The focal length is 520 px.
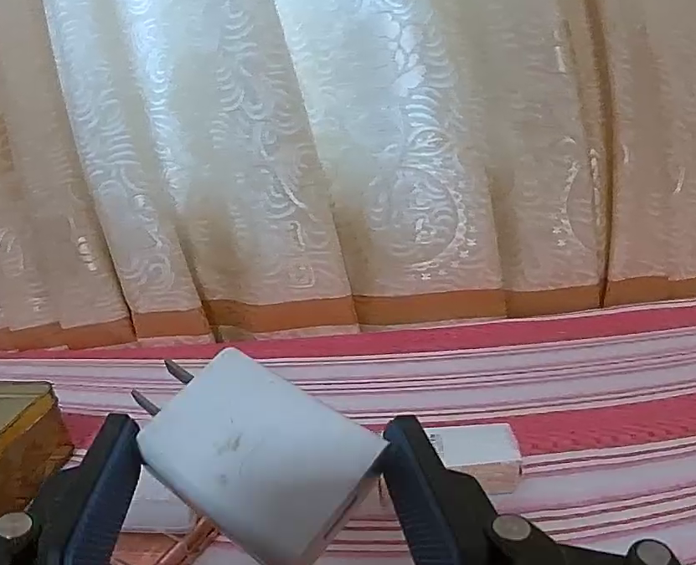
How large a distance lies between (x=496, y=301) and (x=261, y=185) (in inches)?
10.13

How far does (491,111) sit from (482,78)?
3.3cm

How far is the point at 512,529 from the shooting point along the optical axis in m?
0.074

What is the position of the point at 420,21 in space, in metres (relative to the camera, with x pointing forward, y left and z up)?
(0.417, -0.072, 0.231)

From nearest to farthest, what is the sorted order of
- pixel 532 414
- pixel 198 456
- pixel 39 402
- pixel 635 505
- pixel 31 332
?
pixel 198 456 < pixel 635 505 < pixel 39 402 < pixel 532 414 < pixel 31 332

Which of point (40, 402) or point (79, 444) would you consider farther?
point (79, 444)

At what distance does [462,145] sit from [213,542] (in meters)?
0.382

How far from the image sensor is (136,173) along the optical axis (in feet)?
1.531

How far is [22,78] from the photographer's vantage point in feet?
1.434

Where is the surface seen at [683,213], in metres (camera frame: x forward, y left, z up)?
(0.464, -0.364, 0.073)

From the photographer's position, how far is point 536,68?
17.18 inches

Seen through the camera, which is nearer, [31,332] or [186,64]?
[186,64]

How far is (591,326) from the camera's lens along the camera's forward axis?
0.458 metres

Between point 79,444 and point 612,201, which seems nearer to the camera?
point 79,444

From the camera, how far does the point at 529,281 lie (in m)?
0.504

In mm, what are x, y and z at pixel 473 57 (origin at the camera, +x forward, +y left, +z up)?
(445, -125, 210)

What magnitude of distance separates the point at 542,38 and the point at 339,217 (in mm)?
267

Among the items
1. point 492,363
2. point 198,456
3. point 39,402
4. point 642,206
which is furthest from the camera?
point 642,206

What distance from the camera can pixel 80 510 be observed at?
0.070 metres

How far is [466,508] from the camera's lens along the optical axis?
8.1 cm

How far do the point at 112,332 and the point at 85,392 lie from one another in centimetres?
12.1

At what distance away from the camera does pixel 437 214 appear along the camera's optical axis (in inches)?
18.96

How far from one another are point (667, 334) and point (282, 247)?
383 mm
